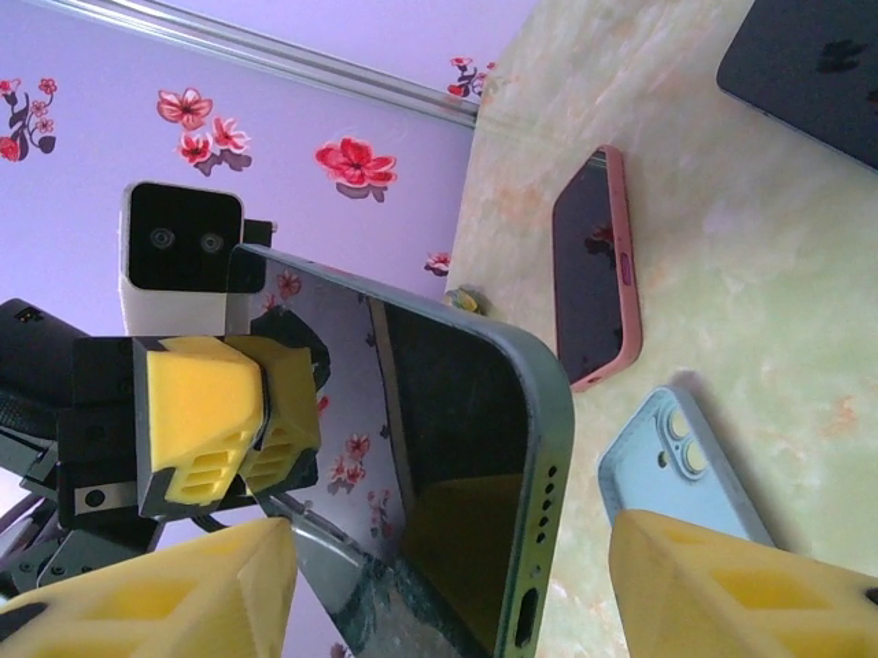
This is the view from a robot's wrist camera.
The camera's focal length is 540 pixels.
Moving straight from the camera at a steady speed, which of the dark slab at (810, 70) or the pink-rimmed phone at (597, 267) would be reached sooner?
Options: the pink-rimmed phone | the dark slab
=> the dark slab
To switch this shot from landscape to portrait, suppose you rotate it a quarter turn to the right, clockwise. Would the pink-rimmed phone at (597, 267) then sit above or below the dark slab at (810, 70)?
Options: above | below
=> above
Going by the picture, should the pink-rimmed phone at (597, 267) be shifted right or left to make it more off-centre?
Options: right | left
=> right
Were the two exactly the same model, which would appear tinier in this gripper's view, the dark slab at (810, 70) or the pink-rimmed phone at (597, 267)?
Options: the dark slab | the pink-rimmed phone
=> the pink-rimmed phone
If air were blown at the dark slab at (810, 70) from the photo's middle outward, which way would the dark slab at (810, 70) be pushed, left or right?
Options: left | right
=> right
